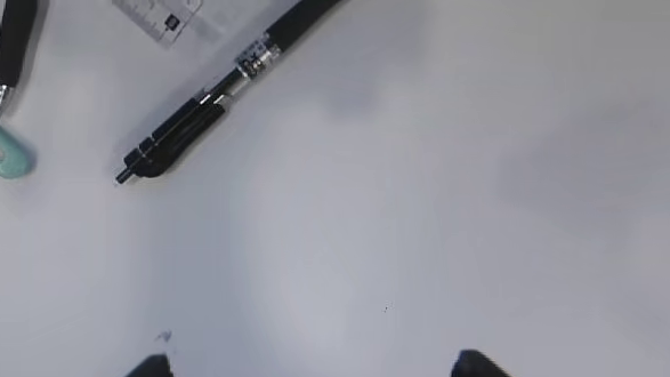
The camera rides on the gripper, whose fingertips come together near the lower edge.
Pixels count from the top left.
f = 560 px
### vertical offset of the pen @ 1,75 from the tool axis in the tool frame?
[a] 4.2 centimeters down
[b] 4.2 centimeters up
b

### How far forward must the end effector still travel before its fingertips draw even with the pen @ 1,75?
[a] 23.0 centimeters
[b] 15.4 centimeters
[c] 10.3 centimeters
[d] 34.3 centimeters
b

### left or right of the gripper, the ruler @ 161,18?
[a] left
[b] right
a

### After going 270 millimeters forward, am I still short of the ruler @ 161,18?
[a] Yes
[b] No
b

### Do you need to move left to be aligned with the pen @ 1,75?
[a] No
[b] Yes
b

